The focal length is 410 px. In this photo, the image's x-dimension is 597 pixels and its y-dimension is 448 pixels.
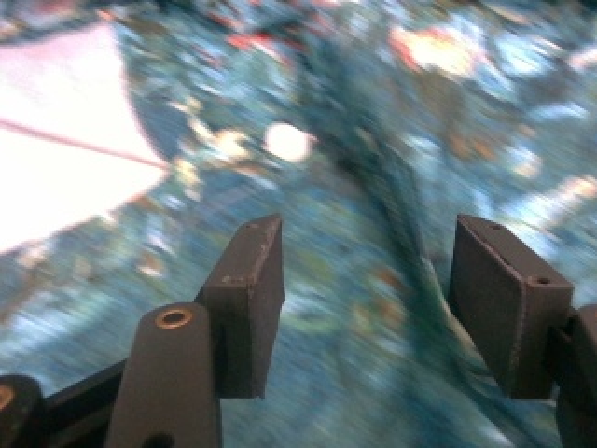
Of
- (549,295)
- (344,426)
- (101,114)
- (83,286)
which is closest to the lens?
(549,295)

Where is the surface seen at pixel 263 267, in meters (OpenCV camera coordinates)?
(-0.007, 0.009, 0.081)

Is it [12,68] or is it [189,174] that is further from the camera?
[12,68]

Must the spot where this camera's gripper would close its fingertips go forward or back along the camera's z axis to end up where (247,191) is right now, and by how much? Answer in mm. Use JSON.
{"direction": "forward", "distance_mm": 27}

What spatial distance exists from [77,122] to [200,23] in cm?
6.4

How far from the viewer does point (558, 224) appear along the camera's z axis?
0.10 meters

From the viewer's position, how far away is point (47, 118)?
0.16 meters

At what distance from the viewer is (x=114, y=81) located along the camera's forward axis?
16.2 centimetres

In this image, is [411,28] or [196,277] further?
[411,28]

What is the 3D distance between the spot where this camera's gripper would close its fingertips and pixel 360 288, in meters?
0.01

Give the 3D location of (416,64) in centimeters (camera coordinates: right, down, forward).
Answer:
(4.4, -5.9, 14.7)

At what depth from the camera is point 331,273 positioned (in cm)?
12.4

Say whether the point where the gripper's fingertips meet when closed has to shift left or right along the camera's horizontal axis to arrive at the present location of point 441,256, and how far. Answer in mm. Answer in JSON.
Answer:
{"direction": "right", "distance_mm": 20}

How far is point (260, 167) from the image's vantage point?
0.465ft

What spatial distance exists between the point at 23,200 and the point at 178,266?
6.0cm

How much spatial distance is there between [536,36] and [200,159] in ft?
0.44

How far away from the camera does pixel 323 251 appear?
127 mm

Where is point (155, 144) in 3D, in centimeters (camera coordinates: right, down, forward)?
(-5.0, -2.8, 14.8)

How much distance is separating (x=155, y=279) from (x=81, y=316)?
0.076 feet

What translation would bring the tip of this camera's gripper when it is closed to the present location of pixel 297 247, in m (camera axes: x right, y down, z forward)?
(-0.019, -0.001, 0.018)

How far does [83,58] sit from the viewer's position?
16.9 centimetres

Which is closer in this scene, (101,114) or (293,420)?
(293,420)

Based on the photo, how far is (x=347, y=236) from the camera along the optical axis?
0.13 meters

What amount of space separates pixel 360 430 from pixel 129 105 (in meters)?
0.14

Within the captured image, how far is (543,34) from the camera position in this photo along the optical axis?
0.485 ft

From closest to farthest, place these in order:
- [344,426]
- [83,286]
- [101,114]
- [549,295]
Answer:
[549,295]
[344,426]
[83,286]
[101,114]
